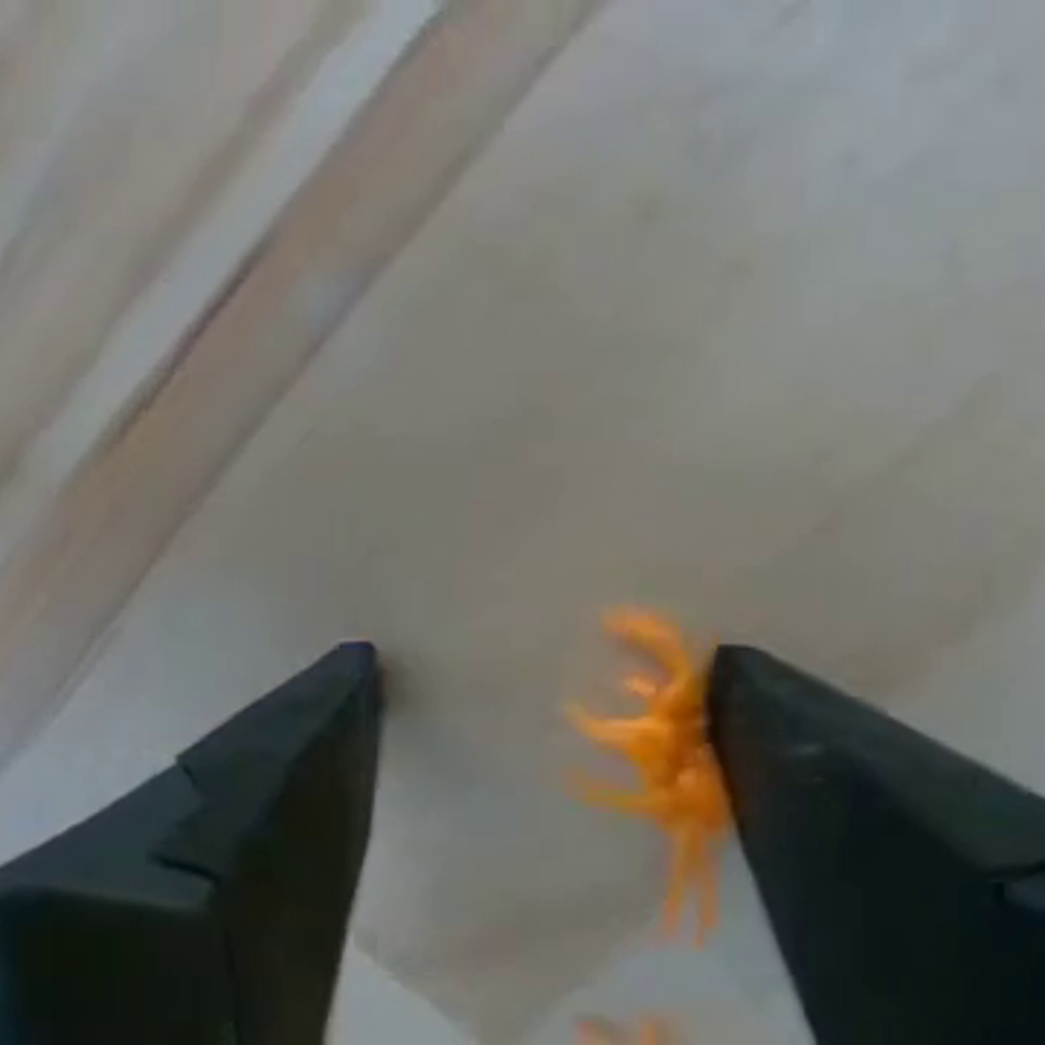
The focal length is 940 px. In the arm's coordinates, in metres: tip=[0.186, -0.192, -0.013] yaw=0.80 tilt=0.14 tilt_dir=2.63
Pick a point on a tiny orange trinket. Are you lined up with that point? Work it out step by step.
Tiny orange trinket: pixel (660, 761)
Spot straight below the gripper: (563, 694)
Gap right in the picture: about 0.011 m
Gap up in the picture: about -0.007 m
Picture right, in the arm's axes = (cos(yaw), sin(yaw)) = (cos(0.80), sin(0.80)) = (0.697, 0.717)
Picture up, in the arm's axes = (-sin(yaw), cos(yaw)) = (-0.717, 0.697)
Move = gap right * picture right + gap up * picture up = 0.011 * (0.697, 0.717) + (-0.007) * (-0.717, 0.697) = (0.013, 0.003) m
New position = tip + move = (0.186, -0.192) + (0.013, 0.003) = (0.199, -0.189) m
Length of the move = sqrt(0.013^2 + 0.003^2) = 0.013 m
Lined up (within 0.02 m)? 0.013 < 0.02, so yes
